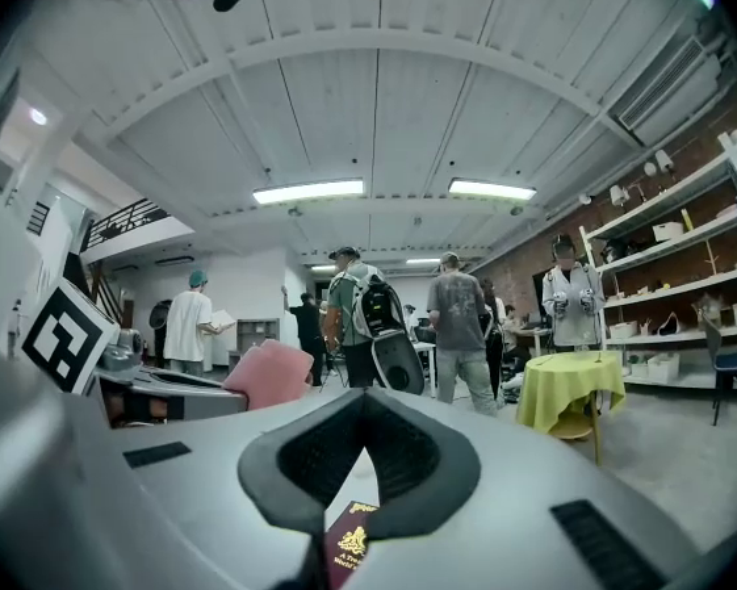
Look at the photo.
3D distance between the spot at pixel 222,217 and the spot at pixel 497,193 = 3.96 m.
the spot at pixel 247,260 range from camera = 3.93 m.
the spot at pixel 536,325 depth from viewpoint = 2.81 m.
range to the spot at pixel 426,154 = 1.93 m.
the spot at pixel 222,217 distance to camera = 2.68 m.
